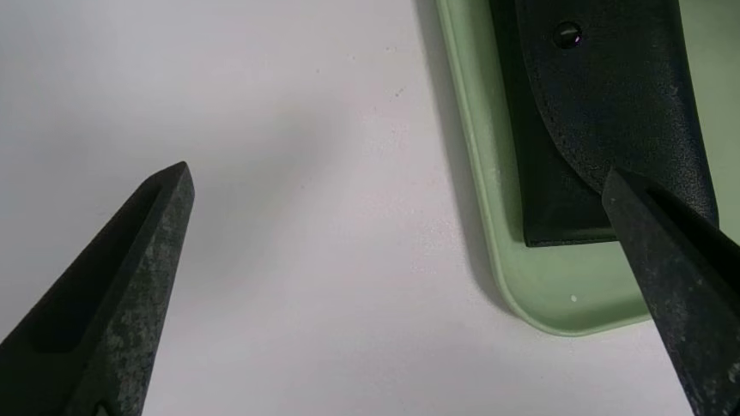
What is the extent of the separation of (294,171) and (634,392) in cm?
18.2

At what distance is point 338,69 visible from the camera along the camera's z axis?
238 mm

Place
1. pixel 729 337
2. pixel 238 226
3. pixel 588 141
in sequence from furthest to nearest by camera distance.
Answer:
pixel 238 226, pixel 588 141, pixel 729 337

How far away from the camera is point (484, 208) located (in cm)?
23.8

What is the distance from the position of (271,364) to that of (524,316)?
109mm

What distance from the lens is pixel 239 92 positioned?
234 millimetres

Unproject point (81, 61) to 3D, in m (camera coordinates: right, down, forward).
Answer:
(-0.122, -0.062, 0.228)

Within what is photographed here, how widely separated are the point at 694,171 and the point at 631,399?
4.25 inches

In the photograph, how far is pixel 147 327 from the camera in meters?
0.09

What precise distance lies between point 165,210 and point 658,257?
0.303ft

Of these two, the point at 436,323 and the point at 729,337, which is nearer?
the point at 729,337

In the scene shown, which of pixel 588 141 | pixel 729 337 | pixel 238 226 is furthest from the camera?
pixel 238 226

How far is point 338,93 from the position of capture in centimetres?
23.8

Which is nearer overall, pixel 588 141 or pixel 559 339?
pixel 588 141

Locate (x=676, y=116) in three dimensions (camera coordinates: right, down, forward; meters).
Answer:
(0.115, -0.035, 0.210)

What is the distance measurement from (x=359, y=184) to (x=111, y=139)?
0.11 m

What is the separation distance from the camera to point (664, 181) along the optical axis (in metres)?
0.21

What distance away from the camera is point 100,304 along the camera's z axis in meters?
0.08

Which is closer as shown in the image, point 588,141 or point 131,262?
point 131,262

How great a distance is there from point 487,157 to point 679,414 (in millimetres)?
147

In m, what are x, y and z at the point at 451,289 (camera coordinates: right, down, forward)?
(0.035, 0.036, 0.244)

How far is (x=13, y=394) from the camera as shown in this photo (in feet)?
0.22

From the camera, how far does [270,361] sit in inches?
9.33
